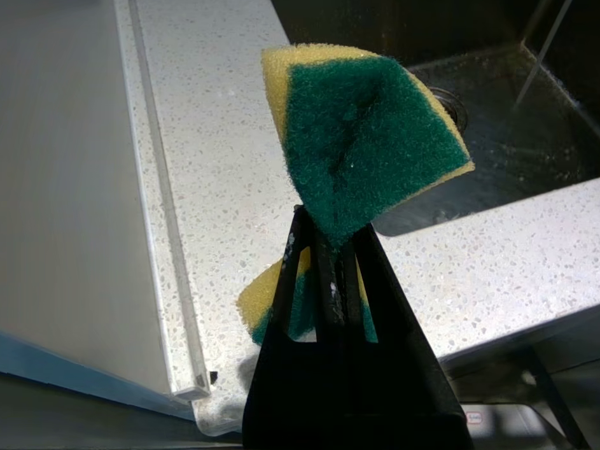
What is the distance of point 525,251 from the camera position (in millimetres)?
330

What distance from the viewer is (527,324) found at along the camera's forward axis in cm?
30.4

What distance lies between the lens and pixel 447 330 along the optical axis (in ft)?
0.995

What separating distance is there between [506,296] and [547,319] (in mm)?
32

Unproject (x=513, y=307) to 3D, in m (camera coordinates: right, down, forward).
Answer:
(0.161, 0.062, 0.310)

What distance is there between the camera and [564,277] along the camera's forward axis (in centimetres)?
32.0

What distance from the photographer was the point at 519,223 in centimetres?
34.2

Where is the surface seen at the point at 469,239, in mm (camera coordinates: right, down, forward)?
(138, 12, 337)

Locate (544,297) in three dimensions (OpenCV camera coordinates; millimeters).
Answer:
(185, 55, 313)

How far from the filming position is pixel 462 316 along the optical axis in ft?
1.011

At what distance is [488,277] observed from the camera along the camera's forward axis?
32.2cm

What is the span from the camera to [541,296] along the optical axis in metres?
0.314

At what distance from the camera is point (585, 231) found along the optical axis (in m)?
0.337
